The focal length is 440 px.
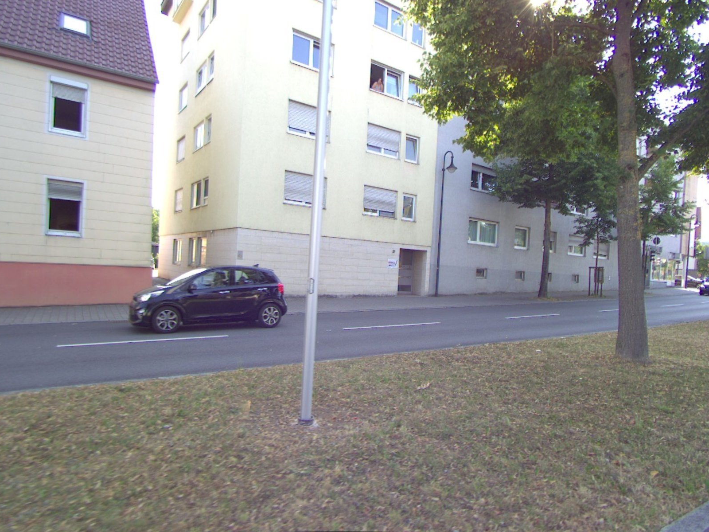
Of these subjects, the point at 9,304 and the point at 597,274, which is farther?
the point at 597,274

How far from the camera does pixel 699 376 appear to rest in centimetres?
580

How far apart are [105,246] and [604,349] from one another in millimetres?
13478

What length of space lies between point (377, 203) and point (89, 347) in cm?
1419

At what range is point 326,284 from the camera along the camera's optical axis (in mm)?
18233

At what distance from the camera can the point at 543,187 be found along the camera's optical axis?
21.9m

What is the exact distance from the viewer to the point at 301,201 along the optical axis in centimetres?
1750

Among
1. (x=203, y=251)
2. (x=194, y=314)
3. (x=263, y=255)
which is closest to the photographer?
(x=194, y=314)

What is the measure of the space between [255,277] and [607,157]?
768 centimetres

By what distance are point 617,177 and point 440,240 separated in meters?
15.6

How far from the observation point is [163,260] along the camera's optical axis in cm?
2523

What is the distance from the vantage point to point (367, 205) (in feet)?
65.1

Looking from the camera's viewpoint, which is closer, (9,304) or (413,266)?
(9,304)

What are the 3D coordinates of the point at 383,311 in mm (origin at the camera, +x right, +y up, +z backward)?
(929, -1427, -14090)

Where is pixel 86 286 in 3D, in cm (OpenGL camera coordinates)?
(-818, -59, -1310)

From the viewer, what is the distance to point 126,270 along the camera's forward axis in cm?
1370

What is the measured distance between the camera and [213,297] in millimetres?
9907

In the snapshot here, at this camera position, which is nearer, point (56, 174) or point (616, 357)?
point (616, 357)

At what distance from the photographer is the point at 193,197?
2038cm

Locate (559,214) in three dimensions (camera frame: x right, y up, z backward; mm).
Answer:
(13399, 3243, -29009)

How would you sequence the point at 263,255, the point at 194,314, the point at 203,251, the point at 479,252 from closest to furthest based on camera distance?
the point at 194,314, the point at 263,255, the point at 203,251, the point at 479,252

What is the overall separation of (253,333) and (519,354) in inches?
209

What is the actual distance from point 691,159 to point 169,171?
23.5 meters
